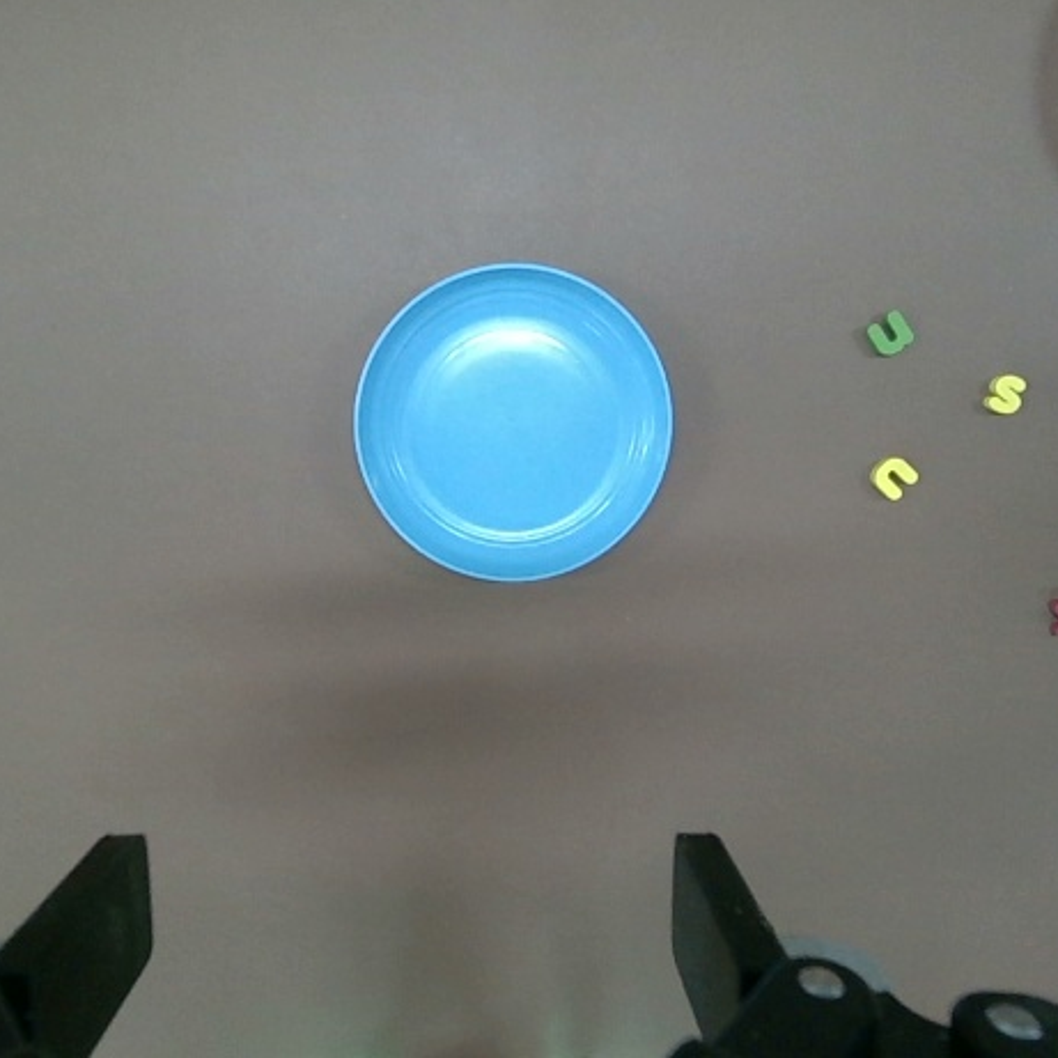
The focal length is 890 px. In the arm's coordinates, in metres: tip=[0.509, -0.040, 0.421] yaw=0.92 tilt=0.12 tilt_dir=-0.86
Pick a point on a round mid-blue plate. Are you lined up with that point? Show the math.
Round mid-blue plate: pixel (512, 393)
Spot straight below the gripper: (470, 481)
Error right in the picture ≈ 0.028 m
Error up in the picture ≈ 0.055 m
Picture right, in the arm's axes = (cos(yaw), sin(yaw)) = (cos(0.92), sin(0.92)) = (0.606, 0.796)
Picture up, in the arm's axes = (-sin(yaw), cos(yaw)) = (-0.796, 0.606)
Move = error right × picture right + error up × picture up = 0.028 × (0.606, 0.796) + 0.055 × (-0.796, 0.606) = (-0.027, 0.056) m
Target = tip + move = (0.509, -0.040) + (-0.027, 0.056) = (0.482, 0.016) m
Length of the move = √((-0.027)² + 0.056²) = 0.062 m
Lined up (within 0.02 m)? 0.062 ≥ 0.02, so no
